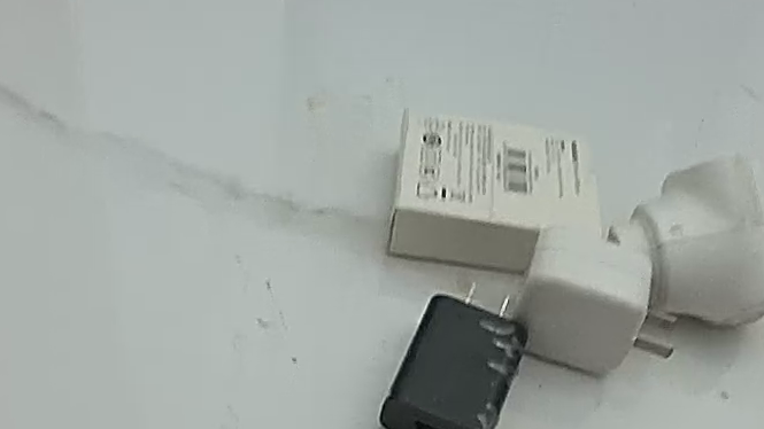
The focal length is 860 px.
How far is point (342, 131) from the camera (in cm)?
34.4
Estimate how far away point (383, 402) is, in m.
0.275
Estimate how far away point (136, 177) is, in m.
0.316
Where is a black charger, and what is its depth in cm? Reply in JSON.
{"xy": [450, 379], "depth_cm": 25.9}
